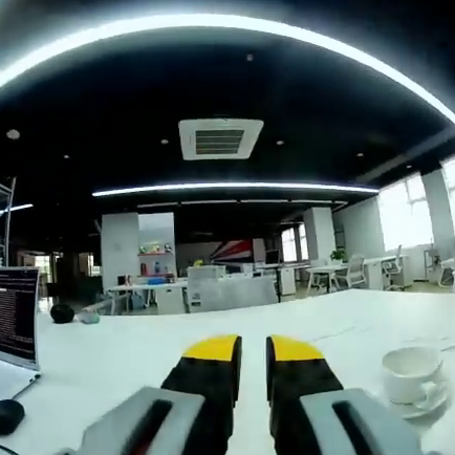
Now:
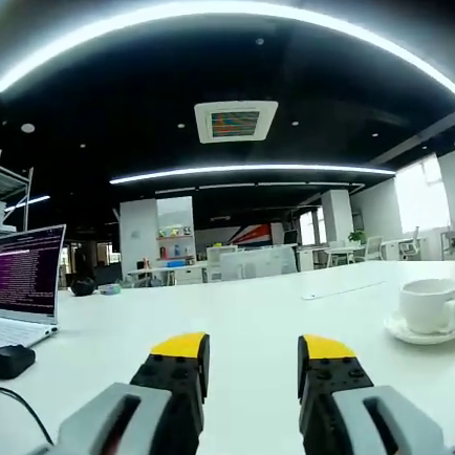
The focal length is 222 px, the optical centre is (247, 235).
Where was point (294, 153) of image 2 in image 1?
[277, 171]
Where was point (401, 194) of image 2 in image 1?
[383, 212]
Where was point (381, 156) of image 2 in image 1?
[364, 175]
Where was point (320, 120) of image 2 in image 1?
[305, 139]
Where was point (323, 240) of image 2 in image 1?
[305, 257]
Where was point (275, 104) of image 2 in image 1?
[260, 123]
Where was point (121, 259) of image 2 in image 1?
[101, 272]
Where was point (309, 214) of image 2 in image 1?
[291, 230]
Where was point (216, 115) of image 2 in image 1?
[200, 133]
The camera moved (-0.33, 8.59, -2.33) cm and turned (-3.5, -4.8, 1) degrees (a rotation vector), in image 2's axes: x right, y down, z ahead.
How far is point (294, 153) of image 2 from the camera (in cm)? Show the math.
In image 1: (277, 171)
Lens distortion: too large to triangulate
Depth ≈ 377.3 cm
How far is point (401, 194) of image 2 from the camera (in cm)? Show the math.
In image 1: (383, 212)
Lens distortion: too large to triangulate
Depth ≈ 472.8 cm
